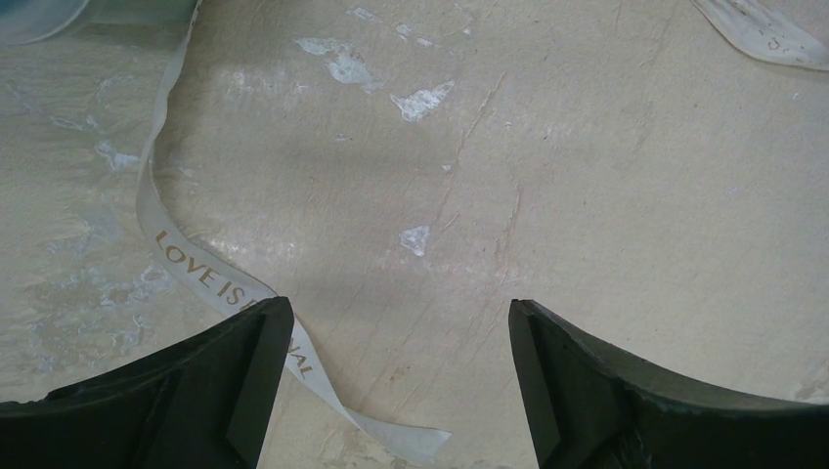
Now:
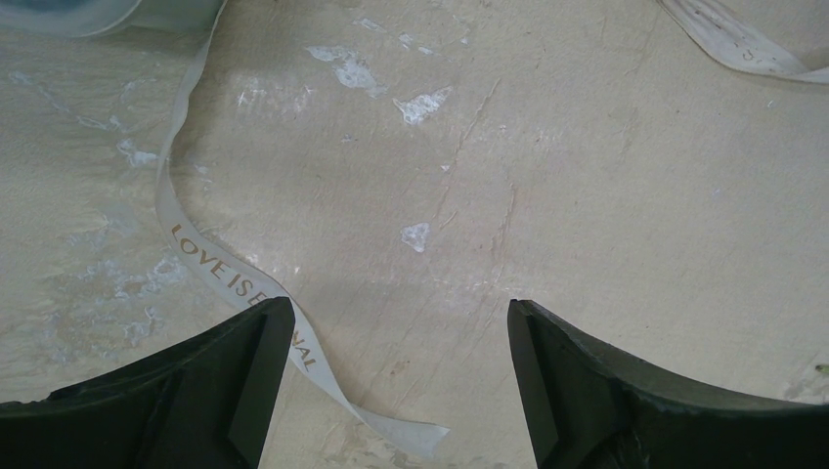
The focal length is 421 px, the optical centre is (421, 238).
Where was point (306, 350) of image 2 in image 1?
[302, 357]
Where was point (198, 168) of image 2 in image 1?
[184, 171]
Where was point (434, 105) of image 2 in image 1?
[434, 100]
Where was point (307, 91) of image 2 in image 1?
[297, 87]
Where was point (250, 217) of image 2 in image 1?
[240, 221]
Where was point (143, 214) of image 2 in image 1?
[126, 219]
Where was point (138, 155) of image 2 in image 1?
[118, 158]
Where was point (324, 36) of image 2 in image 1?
[314, 27]
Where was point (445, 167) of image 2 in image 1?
[446, 167]
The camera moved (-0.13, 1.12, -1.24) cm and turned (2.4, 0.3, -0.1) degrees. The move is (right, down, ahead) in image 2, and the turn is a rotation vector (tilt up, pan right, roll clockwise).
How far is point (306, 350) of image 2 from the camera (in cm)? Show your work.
Match in image 1: (302, 357)
Lens distortion: small
With the camera's turn undone = (302, 357) rotated by (-2.4, -0.3, 0.1) degrees = (298, 376)
Parallax in y = 376 - 350 = 26 px
Pixels from centre = 376 - 238 = 138 px
Depth = (focal length × move down - pixels from centre × move ahead) / parallax = (421 × 1.12 - 138 × (-1.24)) / 26 = (471.52 - (-171.12)) / 26 = 642.64 / 26 = 24.7 cm
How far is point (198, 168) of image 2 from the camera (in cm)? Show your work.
Match in image 1: (184, 171)
Lens distortion: small
With the camera's turn undone = (184, 171) rotated by (-2.4, -0.3, 0.1) degrees = (183, 188)
Parallax in y = 188 - 168 = 20 px
Pixels from centre = 188 - 238 = -50 px
Depth = (focal length × move down - pixels from centre × move ahead) / parallax = (421 × 1.12 - (-50) × (-1.24)) / 20 = (471.52 - 62) / 20 = 409.52 / 20 = 20.5 cm
